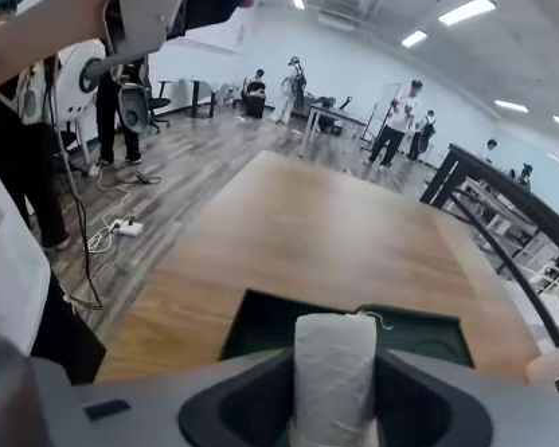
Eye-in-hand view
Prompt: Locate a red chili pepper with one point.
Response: red chili pepper not found

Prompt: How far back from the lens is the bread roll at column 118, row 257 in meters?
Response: not in frame

